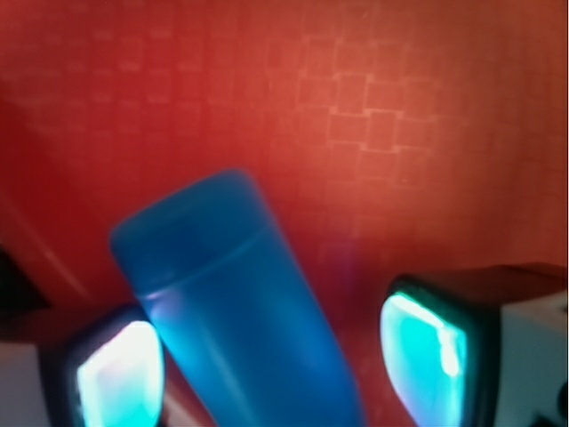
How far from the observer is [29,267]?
0.087m

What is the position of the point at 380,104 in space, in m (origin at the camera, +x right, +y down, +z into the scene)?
(0.029, -0.030, 0.076)

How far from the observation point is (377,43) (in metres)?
0.073

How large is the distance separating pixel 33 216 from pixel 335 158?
0.091 m

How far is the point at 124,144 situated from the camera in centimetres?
8.0

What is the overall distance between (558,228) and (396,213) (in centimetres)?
5.2

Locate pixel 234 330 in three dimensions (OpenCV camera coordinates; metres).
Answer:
(-0.009, 0.027, 0.069)

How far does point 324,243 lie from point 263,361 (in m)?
0.035

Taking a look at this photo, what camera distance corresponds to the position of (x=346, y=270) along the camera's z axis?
0.084m

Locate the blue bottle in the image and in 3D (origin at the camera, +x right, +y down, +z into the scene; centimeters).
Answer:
(239, 302), at (-0.7, 2.0, 6.9)

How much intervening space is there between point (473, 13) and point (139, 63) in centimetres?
9.1

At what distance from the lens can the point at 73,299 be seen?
0.086 m

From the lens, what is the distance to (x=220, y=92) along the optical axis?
7.7 centimetres

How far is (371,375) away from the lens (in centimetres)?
8.9

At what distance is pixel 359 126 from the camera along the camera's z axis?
0.077 m
